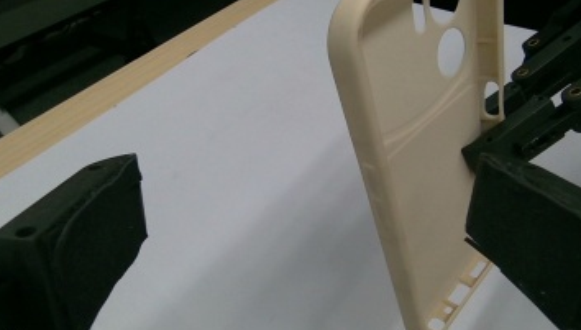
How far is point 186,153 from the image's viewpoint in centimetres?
35.0

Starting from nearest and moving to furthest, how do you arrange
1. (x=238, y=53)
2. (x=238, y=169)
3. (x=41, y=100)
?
(x=238, y=169), (x=238, y=53), (x=41, y=100)

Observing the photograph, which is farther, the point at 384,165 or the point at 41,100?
the point at 41,100

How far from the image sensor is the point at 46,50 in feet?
5.908

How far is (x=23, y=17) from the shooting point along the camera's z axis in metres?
1.360

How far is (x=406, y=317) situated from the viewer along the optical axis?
166 millimetres

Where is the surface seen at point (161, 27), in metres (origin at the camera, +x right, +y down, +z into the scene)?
(-0.347, -0.371, 0.954)

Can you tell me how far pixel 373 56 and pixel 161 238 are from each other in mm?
239

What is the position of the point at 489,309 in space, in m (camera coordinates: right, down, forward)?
(0.133, 0.096, 0.237)

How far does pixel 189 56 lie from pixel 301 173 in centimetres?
28.5

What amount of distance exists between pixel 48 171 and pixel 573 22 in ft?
1.384

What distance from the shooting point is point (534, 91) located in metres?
0.175

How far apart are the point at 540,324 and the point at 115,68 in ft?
5.918

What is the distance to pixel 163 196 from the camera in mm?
317

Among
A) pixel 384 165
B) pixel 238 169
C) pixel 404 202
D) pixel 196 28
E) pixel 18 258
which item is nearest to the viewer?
pixel 18 258

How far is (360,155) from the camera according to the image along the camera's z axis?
0.117m

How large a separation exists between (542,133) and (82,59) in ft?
6.518

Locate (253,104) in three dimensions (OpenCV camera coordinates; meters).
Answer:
(-0.041, -0.067, 0.393)

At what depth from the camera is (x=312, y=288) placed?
254 millimetres

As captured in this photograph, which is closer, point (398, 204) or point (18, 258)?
point (18, 258)

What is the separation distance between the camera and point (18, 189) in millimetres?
333

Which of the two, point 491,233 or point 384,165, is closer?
point 491,233

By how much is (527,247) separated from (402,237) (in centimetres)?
6.2
